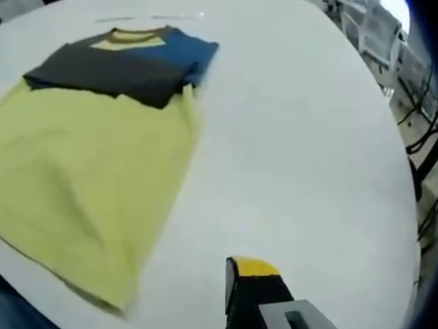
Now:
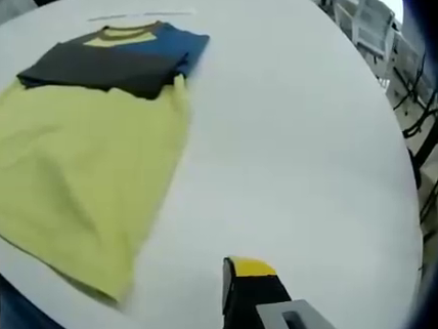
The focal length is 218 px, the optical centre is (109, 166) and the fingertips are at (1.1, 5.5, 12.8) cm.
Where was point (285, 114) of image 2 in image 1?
[291, 127]
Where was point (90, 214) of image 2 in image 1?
[95, 221]
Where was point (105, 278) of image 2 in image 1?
[109, 287]
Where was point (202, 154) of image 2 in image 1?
[209, 164]
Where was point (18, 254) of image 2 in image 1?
[21, 259]
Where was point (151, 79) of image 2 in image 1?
[160, 87]
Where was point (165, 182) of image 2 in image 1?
[171, 194]
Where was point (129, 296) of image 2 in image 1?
[133, 305]
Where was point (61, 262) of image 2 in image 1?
[65, 269]
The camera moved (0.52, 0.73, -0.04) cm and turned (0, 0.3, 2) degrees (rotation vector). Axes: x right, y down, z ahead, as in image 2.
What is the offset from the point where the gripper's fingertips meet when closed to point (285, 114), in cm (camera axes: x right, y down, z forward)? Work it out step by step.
Same point in image 1: (291, 127)
Lens distortion: too large to triangulate
Estimated depth ≈ 17.1 cm
Right of the camera ≈ 18.7 cm
Down from the camera ≈ -5.6 cm
Offset = (right, down, depth) - fingertips = (18.7, -5.6, 17.1) - (1.1, 5.5, 12.8) = (17.6, -11.1, 4.3) cm
Would the fingertips close on that exact spot? no
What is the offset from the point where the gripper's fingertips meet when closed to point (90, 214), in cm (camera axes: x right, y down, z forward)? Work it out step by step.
Same point in image 1: (95, 221)
Lens distortion: small
Without the rotation = (95, 221) rotated by (0, -0.3, -2) degrees = (96, 221)
Parallax in y = 221 - 214 = 7 px, too small to triangulate
Estimated depth ≈ 17.0 cm
Right of the camera = (x - centre x) * depth / focal length = (90 - 109) * 17.0 / 218 = -1.5 cm
Down from the camera = (y - centre y) * depth / focal length = (214 - 166) * 17.0 / 218 = 3.7 cm
Offset = (right, down, depth) - fingertips = (-1.5, 3.7, 17.0) - (1.1, 5.5, 12.8) = (-2.6, -1.8, 4.2) cm
Would the fingertips close on that exact spot? no
